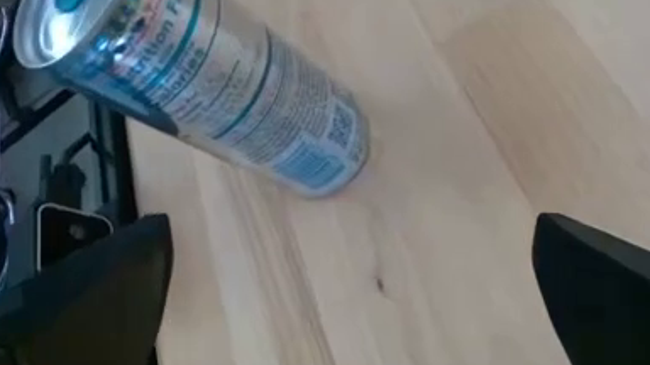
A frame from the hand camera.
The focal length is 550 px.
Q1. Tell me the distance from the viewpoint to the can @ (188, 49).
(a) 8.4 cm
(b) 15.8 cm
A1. (b)

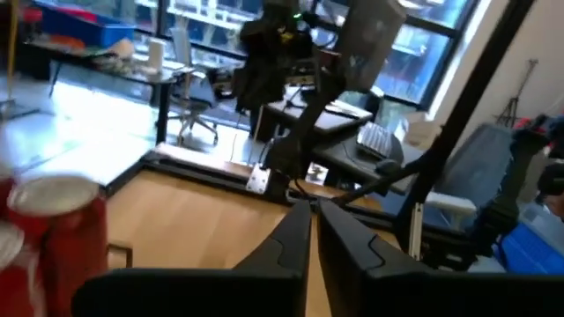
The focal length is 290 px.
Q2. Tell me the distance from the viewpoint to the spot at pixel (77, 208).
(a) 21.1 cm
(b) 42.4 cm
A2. (a)

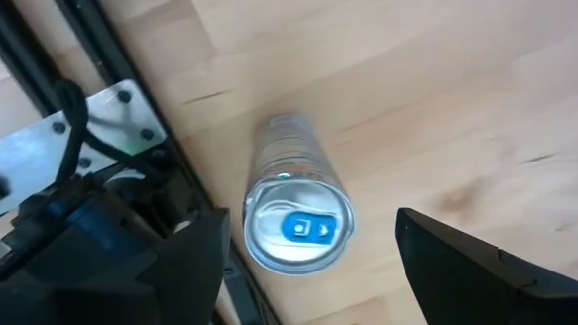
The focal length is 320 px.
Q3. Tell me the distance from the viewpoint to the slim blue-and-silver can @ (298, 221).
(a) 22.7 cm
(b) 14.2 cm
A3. (b)

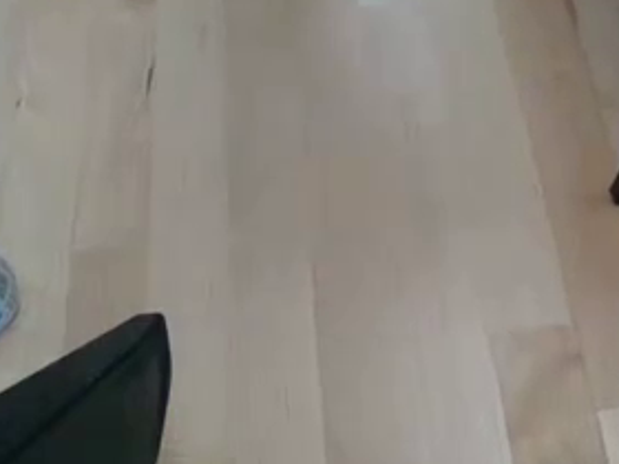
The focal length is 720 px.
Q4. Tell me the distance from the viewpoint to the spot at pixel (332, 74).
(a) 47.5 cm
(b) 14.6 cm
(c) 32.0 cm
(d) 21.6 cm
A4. (a)

